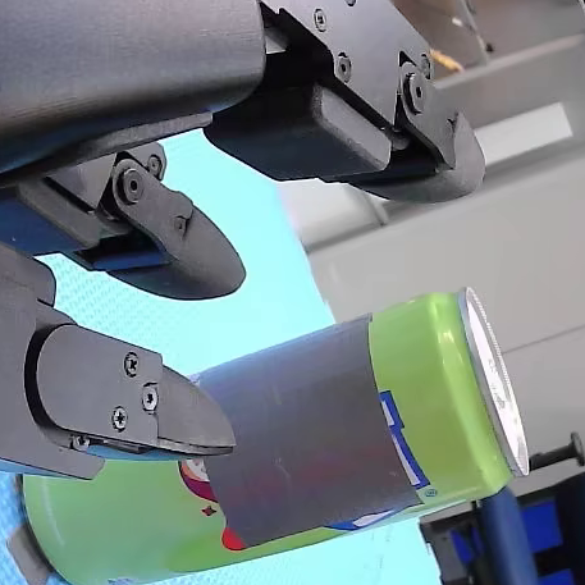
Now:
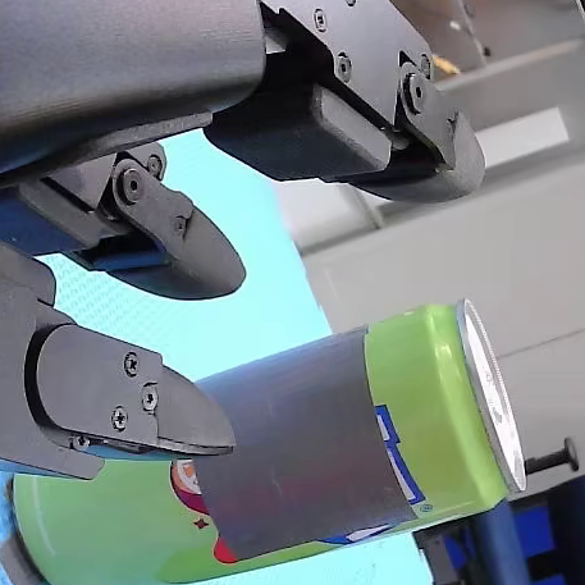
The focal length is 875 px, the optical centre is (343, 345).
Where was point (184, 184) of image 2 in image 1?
[189, 181]
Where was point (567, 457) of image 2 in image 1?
[574, 452]
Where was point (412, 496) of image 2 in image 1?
[417, 480]
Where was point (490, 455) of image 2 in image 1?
[494, 440]
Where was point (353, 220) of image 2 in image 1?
[358, 218]
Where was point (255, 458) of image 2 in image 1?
[262, 446]
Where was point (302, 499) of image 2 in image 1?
[309, 486]
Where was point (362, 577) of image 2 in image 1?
[370, 570]
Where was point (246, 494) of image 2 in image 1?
[253, 481]
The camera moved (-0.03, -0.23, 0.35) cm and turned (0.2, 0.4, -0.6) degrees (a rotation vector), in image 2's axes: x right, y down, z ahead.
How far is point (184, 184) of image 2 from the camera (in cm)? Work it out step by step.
Match in image 1: (189, 181)
Lens distortion: too large to triangulate
Depth: about 47.4 cm
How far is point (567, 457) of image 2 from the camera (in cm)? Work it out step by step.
Match in image 1: (574, 452)
Lens distortion: too large to triangulate
Depth: about 230.0 cm
